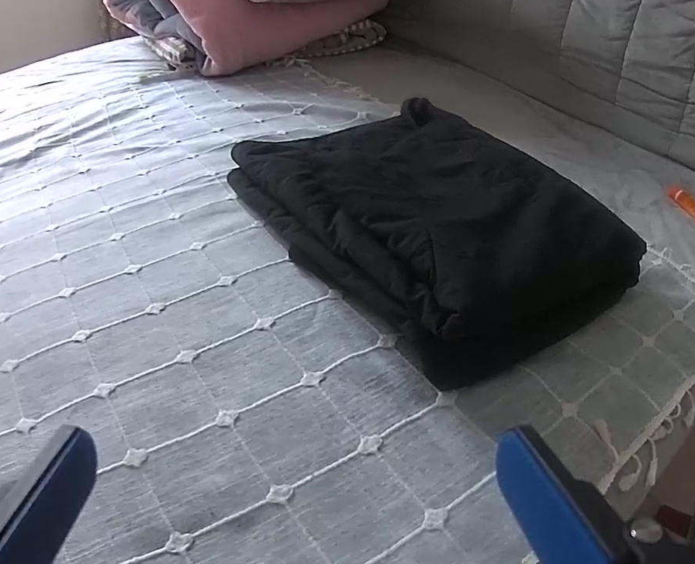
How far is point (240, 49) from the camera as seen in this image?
0.900 meters

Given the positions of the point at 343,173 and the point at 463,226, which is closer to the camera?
the point at 463,226

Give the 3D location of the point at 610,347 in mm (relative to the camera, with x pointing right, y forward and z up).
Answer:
(230, 366, -53)

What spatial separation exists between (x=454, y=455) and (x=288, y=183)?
318 millimetres

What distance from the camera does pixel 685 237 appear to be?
52.4 centimetres

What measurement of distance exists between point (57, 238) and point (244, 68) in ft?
2.157

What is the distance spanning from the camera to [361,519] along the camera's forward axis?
0.261 metres

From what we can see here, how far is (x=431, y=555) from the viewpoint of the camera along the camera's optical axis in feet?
0.790

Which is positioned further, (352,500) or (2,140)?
(2,140)

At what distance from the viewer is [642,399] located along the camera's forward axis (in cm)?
31.8

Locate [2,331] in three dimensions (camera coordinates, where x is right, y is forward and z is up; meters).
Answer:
(-0.302, 0.339, -0.042)

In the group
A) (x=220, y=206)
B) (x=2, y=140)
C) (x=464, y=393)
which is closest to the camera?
(x=464, y=393)

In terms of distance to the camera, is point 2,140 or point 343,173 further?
point 2,140

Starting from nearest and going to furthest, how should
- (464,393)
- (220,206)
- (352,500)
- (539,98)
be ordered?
1. (352,500)
2. (464,393)
3. (220,206)
4. (539,98)

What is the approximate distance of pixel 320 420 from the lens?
317mm

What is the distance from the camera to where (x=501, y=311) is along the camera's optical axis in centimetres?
33.0

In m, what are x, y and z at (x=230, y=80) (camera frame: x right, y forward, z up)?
(-0.240, 0.938, 0.435)

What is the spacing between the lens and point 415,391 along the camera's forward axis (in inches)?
13.35

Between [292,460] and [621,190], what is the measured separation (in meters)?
0.613

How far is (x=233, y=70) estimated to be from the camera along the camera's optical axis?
935mm

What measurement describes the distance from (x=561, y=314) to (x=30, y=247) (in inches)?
20.84

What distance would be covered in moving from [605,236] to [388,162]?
0.250m

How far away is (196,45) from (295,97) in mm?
309
